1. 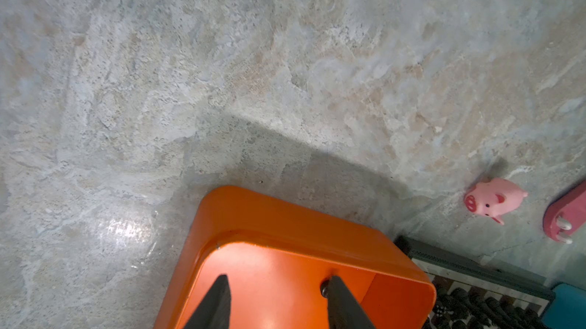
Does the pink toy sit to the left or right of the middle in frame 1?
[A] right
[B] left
[A] right
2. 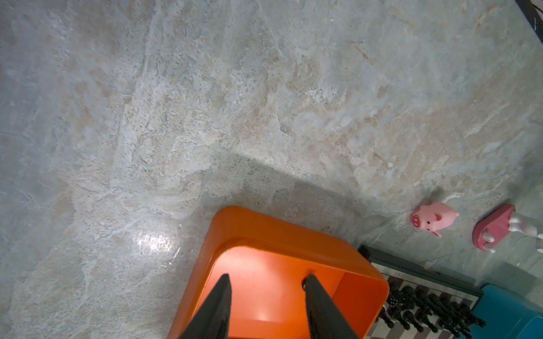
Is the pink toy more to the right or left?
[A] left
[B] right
[B] right
